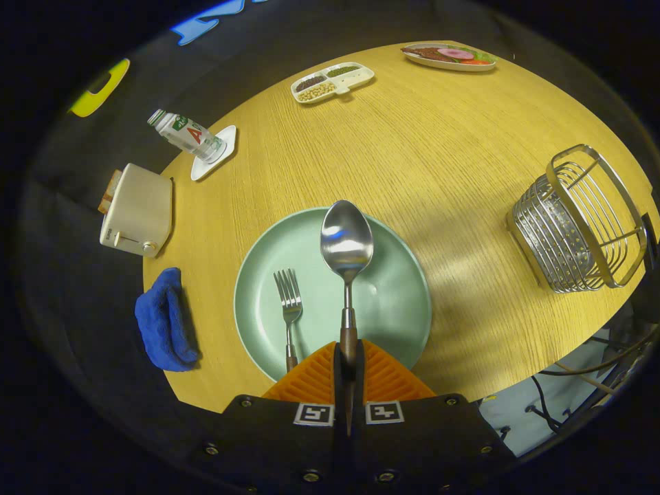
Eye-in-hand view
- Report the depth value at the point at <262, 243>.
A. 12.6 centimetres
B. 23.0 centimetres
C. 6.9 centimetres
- B
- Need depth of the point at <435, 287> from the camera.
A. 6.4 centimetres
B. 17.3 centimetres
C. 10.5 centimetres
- B
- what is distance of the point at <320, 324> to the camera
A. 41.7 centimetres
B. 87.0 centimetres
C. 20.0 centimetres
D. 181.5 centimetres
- C
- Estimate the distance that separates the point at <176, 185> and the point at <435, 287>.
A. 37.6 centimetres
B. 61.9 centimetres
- B
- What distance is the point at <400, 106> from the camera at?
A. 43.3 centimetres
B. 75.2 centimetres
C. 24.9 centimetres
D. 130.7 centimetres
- C
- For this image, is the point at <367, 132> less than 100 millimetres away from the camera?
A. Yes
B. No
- B
